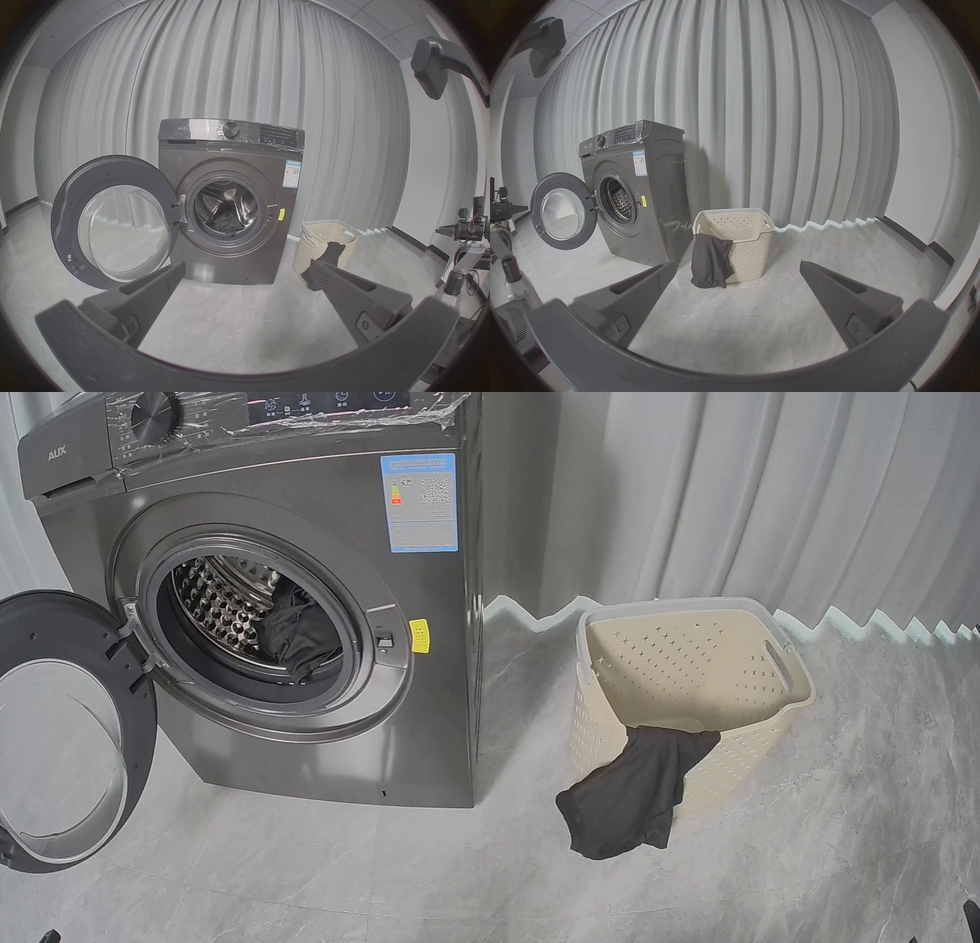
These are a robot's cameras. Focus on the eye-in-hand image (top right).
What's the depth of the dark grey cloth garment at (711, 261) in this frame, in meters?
~0.532 meters
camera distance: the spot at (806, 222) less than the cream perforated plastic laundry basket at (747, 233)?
no
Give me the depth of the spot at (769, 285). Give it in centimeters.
~63.8 centimeters
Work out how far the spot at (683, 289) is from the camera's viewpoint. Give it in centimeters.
~60.6 centimeters
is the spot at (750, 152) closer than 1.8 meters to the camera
yes
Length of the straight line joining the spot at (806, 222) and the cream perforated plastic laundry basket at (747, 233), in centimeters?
~68.1 centimeters
